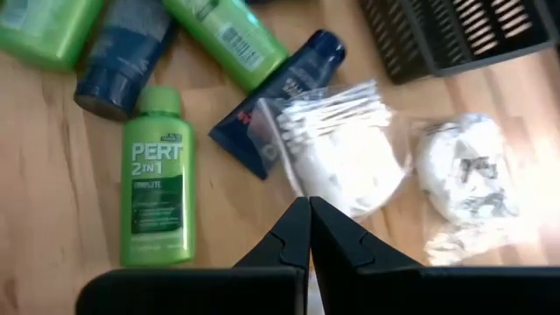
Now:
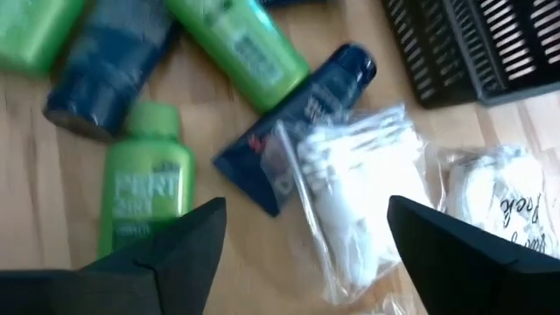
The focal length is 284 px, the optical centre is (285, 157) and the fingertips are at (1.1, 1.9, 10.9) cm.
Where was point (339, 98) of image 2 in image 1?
[314, 77]
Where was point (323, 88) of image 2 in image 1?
[299, 69]
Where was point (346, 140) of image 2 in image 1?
[320, 111]
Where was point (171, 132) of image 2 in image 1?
[174, 110]
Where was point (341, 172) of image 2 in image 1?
[315, 137]
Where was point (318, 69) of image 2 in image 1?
[295, 53]
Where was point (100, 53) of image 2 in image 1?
[114, 49]
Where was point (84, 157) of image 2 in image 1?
[106, 134]
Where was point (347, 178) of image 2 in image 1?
[321, 142]
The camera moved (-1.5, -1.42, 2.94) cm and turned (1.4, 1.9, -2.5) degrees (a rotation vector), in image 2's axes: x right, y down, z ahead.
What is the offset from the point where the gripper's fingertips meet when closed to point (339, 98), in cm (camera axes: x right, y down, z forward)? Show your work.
Match in image 1: (314, 77)
Lens distortion: small
Without the rotation = (314, 77) rotated by (-1.4, -1.9, 2.5) degrees = (308, 86)
Shift in x = 308 - 339 = -31 px
Pixels from centre = 308 - 285 = 23 px
Depth = (focal length * move right - pixels from centre * move ahead) / shift = (284 * (-1.5) - 23 * 2.94) / (-31) = (-426 - 67.62) / (-31) = -493.62 / (-31) = 15.9 cm
Right of the camera = (x - centre x) * depth / focal length = (339 - 285) * 15.9 / 284 = 3.0 cm
Down from the camera = (y - centre y) * depth / focal length = (98 - 157) * 15.9 / 284 = -3.3 cm
From the fingertips = (right, down, depth) - fingertips = (3.0, -3.3, 15.9) - (1.1, 1.9, 10.9) = (1.9, -5.2, 5.0) cm
Between the fingers? no
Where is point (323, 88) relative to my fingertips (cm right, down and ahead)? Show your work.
Match in image 1: (299, 69)
Lens distortion: small
Without the rotation = (299, 69) rotated by (-1.4, -1.9, 2.5) degrees = (293, 77)
Shift in x = 293 - 323 = -30 px
Pixels from centre = 293 - 285 = 8 px
Depth = (focal length * move right - pixels from centre * move ahead) / shift = (284 * (-1.5) - 8 * 2.94) / (-30) = (-426 - 23.52) / (-30) = -449.52 / (-30) = 15.0 cm
Right of the camera = (x - centre x) * depth / focal length = (323 - 285) * 15.0 / 284 = 2.0 cm
Down from the camera = (y - centre y) * depth / focal length = (88 - 157) * 15.0 / 284 = -3.6 cm
From the fingertips = (right, down, depth) - fingertips = (2.0, -3.6, 15.0) - (1.1, 1.9, 10.9) = (0.9, -5.5, 4.1) cm
Between the fingers? no
